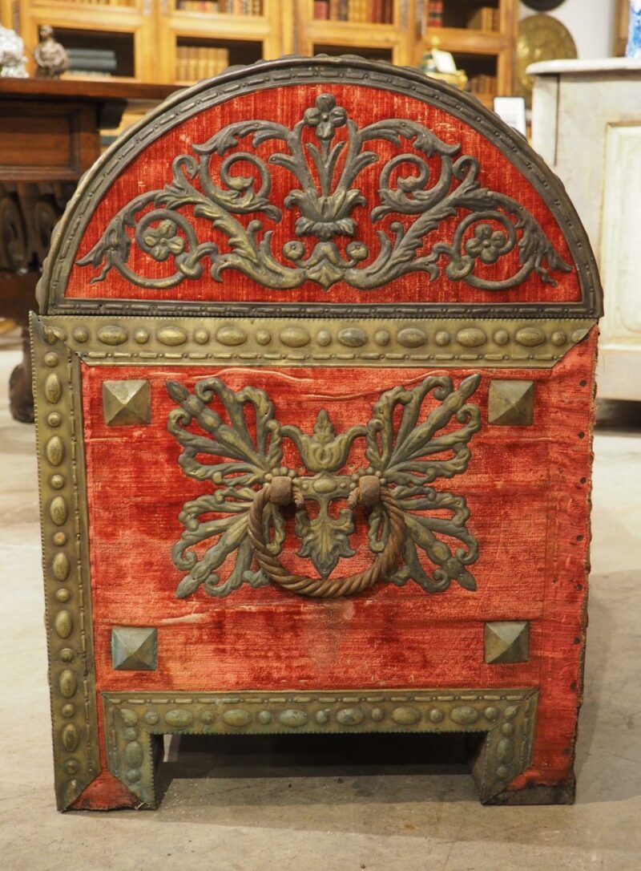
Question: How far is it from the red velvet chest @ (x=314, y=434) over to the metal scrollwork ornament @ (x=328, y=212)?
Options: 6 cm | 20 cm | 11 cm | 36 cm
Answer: 20 cm

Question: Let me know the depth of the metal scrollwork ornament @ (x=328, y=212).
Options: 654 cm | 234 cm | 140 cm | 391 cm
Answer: 140 cm

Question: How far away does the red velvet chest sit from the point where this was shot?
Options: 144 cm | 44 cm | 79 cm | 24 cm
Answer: 144 cm

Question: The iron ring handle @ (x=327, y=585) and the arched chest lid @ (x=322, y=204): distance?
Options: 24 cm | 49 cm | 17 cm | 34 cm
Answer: 34 cm

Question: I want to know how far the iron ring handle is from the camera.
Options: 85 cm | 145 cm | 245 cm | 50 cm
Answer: 145 cm

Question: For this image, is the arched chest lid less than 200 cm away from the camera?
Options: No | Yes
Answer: Yes

